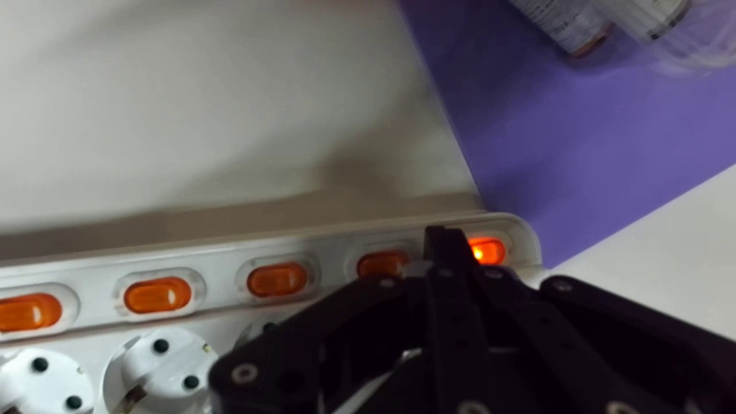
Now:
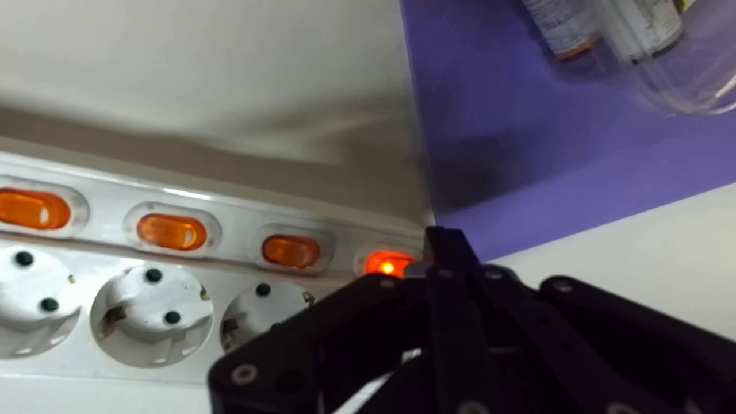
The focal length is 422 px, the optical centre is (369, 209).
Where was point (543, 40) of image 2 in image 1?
[555, 44]
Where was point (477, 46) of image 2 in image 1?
[496, 68]
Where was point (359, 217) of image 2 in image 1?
hidden
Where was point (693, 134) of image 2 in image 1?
[732, 85]
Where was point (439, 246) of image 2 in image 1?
on the gripper
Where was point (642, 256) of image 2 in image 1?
[725, 217]
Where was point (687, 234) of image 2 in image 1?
out of view
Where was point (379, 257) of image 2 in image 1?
hidden
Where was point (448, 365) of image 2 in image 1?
on the gripper
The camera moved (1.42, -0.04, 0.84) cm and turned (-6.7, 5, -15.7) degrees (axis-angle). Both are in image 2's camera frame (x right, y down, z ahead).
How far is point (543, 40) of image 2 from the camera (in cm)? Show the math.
Same point in image 1: (555, 44)
Lens distortion: small
Corrected for the turn = (555, 44) rotated by (6.7, -5, 15.7) degrees = (564, 46)
Shift in x = 564 - 543 = 21 px
Pixels from centre = 564 - 369 = 195 px
Depth = (focal length * move right - pixels from centre * move ahead) / shift = (422 * 1.42 - 195 * 0.84) / 21 = (599.24 - 163.8) / 21 = 435.44 / 21 = 20.7 cm
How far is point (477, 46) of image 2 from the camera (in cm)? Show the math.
Same point in image 1: (496, 68)
Lens distortion: small
Corrected for the turn = (496, 68) rotated by (6.7, -5, 15.7) degrees = (502, 52)
Shift in x = 502 - 477 = 25 px
Pixels from centre = 502 - 369 = 133 px
Depth = (focal length * move right - pixels from centre * move ahead) / shift = (422 * 1.42 - 133 * 0.84) / 25 = (599.24 - 111.72) / 25 = 487.52 / 25 = 19.5 cm
